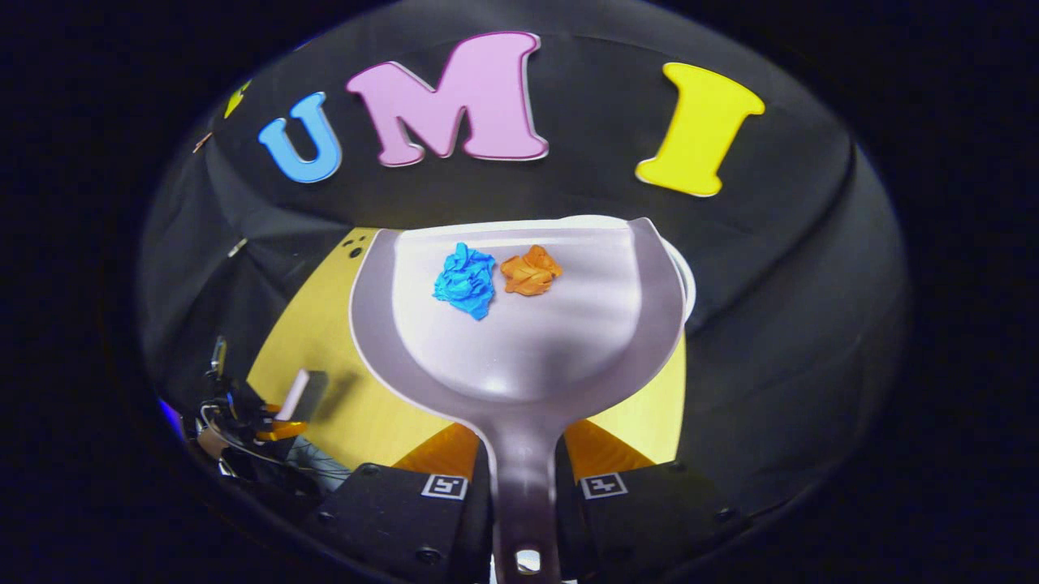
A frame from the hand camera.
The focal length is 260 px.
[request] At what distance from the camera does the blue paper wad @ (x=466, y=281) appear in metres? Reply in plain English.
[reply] The depth is 0.175 m.
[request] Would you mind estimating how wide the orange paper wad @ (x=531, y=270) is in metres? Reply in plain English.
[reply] Maybe 0.042 m.
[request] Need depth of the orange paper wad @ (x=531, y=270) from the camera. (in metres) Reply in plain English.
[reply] Estimated at 0.178 m.
